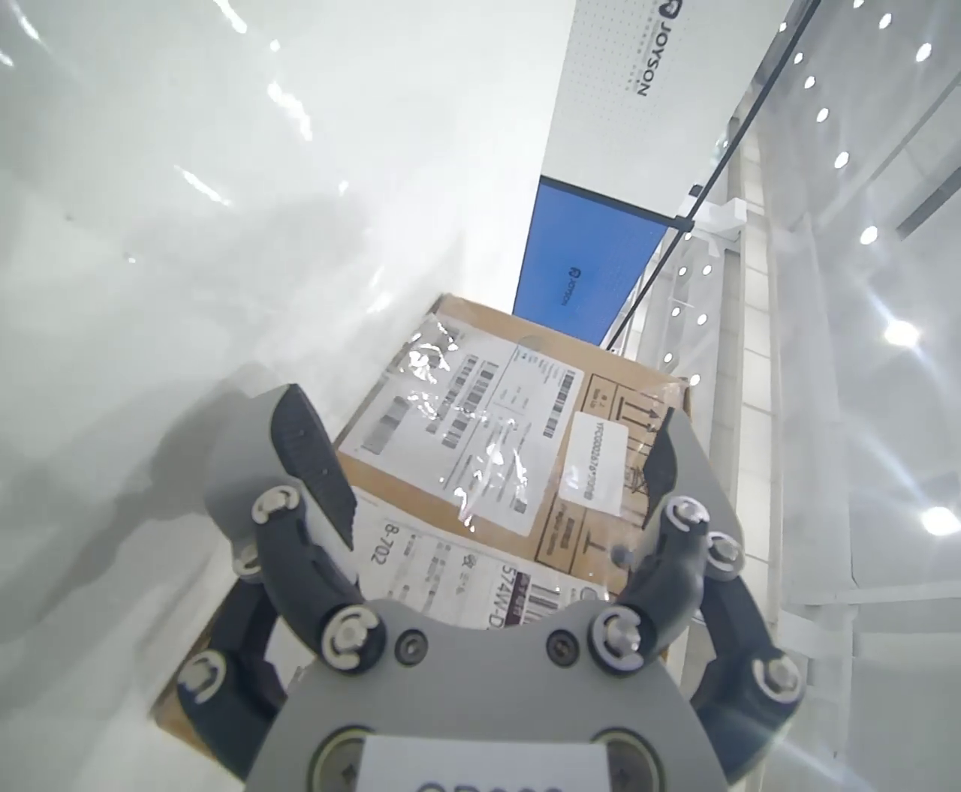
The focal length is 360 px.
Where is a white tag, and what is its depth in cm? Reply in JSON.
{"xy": [591, 479], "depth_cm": 17.4}
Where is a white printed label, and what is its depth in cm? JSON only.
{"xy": [471, 416], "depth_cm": 18.6}
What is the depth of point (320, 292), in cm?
11.9
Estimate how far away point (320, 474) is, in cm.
9.7
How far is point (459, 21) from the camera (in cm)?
12.5
